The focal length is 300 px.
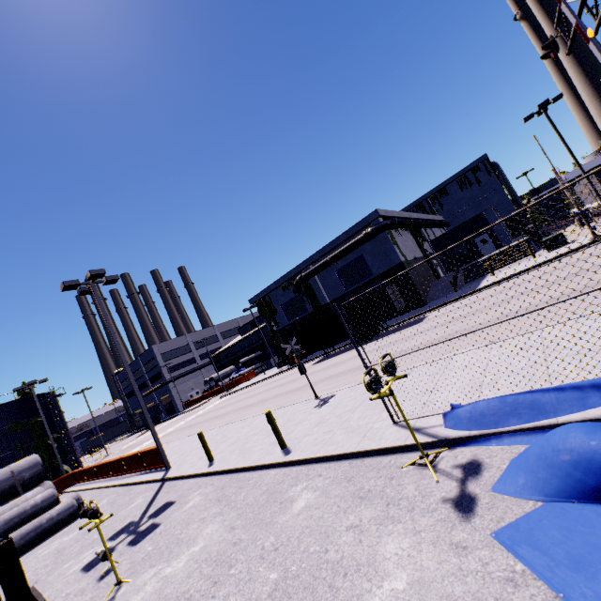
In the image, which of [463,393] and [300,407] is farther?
[300,407]

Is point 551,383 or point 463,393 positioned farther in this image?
point 463,393

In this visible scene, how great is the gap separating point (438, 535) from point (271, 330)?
3882cm

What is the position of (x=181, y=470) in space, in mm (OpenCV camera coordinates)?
(-4966, 7086, 12562)

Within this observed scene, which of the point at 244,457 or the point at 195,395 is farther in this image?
the point at 195,395

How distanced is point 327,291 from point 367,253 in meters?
6.90

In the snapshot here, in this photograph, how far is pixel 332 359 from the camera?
86.0ft

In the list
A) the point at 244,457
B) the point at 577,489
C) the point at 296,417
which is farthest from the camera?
the point at 296,417

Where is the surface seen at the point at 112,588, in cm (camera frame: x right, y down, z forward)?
(-382, 584, 610)

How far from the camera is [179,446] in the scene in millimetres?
18656

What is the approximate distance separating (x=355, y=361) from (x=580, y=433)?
16449 mm

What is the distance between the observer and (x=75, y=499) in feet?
48.8

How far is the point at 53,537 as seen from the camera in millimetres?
12625

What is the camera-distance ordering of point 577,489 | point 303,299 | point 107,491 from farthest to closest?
point 303,299 > point 107,491 > point 577,489

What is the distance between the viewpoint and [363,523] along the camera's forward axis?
451 centimetres

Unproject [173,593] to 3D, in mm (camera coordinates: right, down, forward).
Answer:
(-2160, 4966, 5102)

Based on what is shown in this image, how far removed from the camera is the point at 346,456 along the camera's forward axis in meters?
6.76

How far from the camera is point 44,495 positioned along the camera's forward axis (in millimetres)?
13859

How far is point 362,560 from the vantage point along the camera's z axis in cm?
388

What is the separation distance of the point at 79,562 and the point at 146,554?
11.2 ft

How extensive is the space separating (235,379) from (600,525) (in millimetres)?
52080

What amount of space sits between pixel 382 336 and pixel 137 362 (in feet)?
211

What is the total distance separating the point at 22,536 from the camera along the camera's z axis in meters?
12.4
